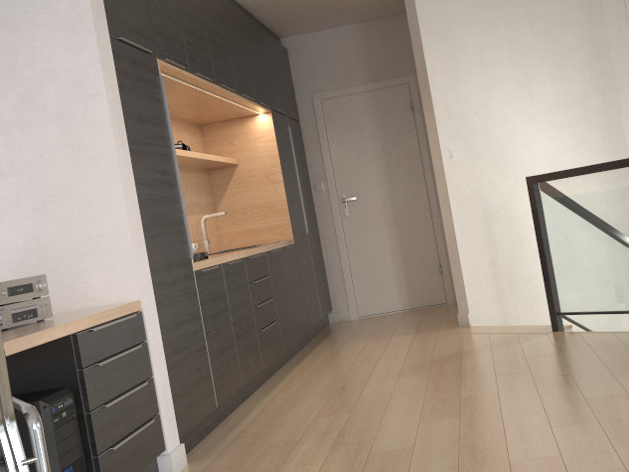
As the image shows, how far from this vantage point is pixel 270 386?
547 centimetres

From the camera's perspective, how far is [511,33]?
6.98 m

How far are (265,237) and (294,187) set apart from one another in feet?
1.98

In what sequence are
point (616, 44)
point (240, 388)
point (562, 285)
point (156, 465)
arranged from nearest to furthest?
1. point (156, 465)
2. point (240, 388)
3. point (562, 285)
4. point (616, 44)

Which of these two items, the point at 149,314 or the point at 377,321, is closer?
the point at 149,314

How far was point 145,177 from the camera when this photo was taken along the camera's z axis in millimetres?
4014

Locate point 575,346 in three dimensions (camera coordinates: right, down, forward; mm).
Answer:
(1482, 625, 4952)

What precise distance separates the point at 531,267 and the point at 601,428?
369 centimetres

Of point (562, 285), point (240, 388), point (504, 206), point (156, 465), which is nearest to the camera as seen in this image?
point (156, 465)

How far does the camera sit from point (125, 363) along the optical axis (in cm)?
347

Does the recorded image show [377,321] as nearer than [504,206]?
No

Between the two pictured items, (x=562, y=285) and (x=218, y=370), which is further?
(x=562, y=285)

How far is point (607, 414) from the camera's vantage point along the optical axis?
11.3 ft

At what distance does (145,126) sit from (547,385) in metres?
2.24

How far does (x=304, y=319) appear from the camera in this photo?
6918 millimetres

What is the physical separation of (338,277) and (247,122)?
1.90m

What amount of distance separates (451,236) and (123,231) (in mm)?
3293

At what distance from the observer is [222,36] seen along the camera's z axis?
19.2 ft

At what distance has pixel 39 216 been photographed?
3787 millimetres

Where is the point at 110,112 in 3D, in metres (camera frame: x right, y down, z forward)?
(-0.85, -0.52, 3.73)

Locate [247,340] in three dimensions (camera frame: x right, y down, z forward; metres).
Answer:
(-0.39, 0.61, 5.23)

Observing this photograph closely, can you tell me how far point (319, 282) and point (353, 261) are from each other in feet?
1.70

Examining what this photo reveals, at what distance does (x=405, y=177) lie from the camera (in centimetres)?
807
